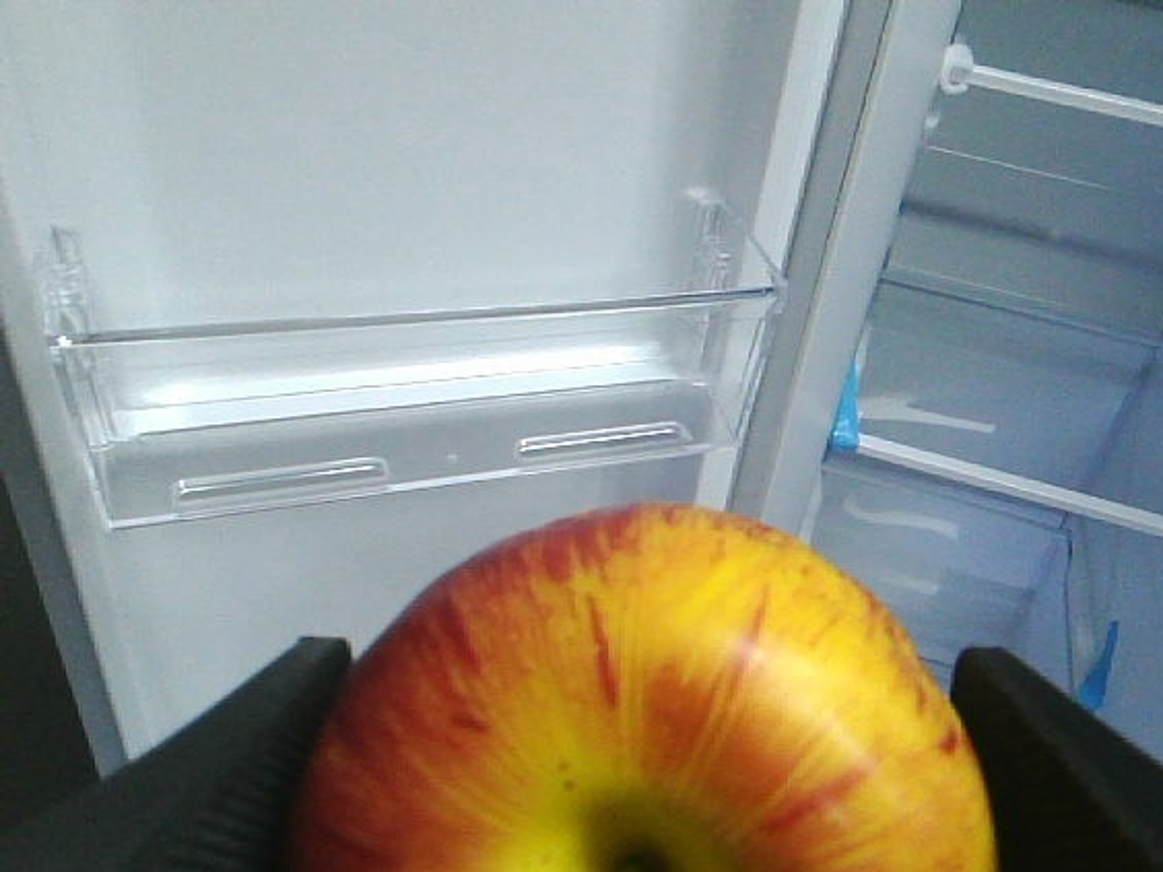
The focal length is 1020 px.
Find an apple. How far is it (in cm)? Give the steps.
Location: (644, 753)
Edges: (316, 746), (970, 746)
Apparent span = 970 - 316 = 654 px
Physical span ≈ 6.1 cm
Depth = focal length · physical span / apparent span = 1020 · 6.1 / 654 = 9.5 cm
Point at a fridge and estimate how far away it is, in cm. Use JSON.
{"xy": [937, 287], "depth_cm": 106.1}
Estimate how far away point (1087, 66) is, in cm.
93.2
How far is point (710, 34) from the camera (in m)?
0.42
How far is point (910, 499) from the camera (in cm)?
122.7
